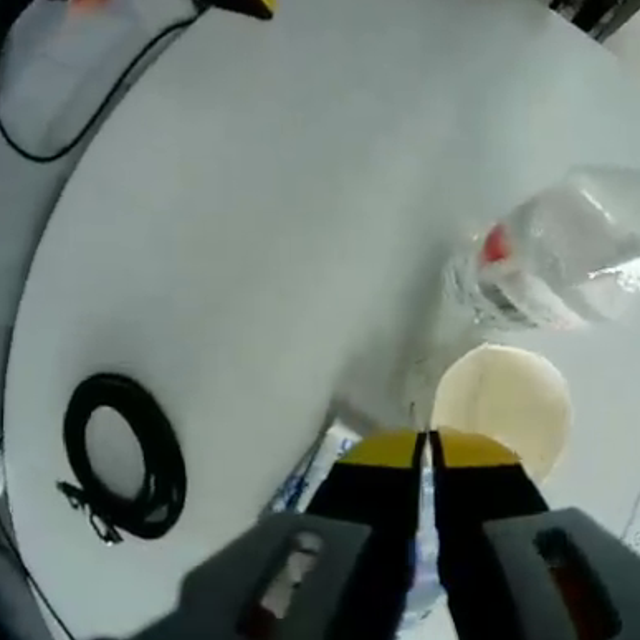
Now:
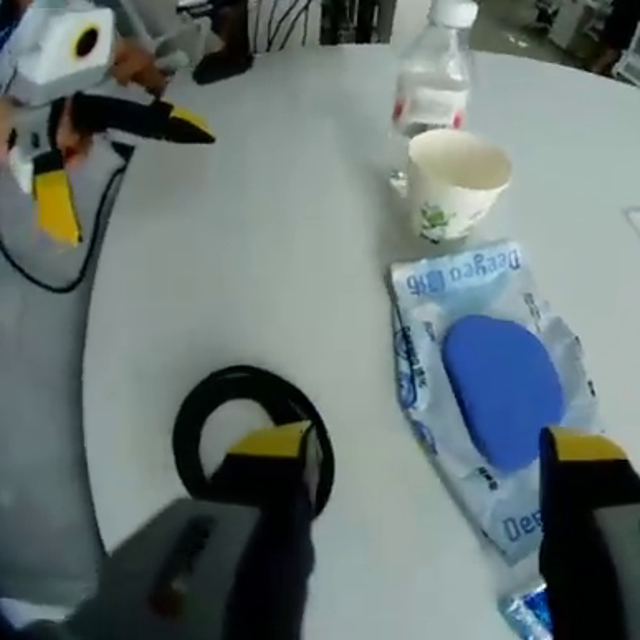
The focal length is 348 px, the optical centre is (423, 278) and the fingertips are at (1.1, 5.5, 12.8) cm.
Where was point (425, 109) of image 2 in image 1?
[526, 301]
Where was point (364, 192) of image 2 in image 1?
[401, 274]
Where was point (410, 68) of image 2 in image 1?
[548, 238]
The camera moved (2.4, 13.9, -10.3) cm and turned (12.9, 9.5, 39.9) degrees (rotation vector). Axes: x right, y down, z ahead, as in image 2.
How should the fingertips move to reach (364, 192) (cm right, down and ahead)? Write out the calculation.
Same point in image 1: (401, 274)
Lens distortion: small
Corrected for the turn = (401, 274) rotated by (-12.9, -9.5, -39.9) degrees = (375, 384)
Parallax in y = 384 - 192 = 192 px
Pixels from centre = 384 - 278 = 106 px
Depth = (focal length · move down - pixels from centre · move ahead) / parallax = (348 · 13.9 - 106 · (-10.3)) / 192 = (4837.2 - (-1091.8)) / 192 = 5929 / 192 = 30.9 cm
Right of the camera ≈ -5.4 cm
Down from the camera ≈ -7.9 cm
Offset = (right, down, depth) - fingertips = (-5.4, -7.9, 30.9) - (1.1, 5.5, 12.8) = (-6.5, -13.4, 18.1) cm
Is that point where the fingertips would close? no
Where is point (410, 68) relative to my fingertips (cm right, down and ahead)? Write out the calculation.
Same point in image 1: (548, 238)
Lens distortion: too large to triangulate
Estimated depth ≈ 22.0 cm
Right of the camera ≈ -0.9 cm
Down from the camera ≈ -15.3 cm
Offset = (right, down, depth) - fingertips = (-0.9, -15.3, 22.0) - (1.1, 5.5, 12.8) = (-2.0, -20.8, 9.2) cm
Is that point where the fingertips would close? no
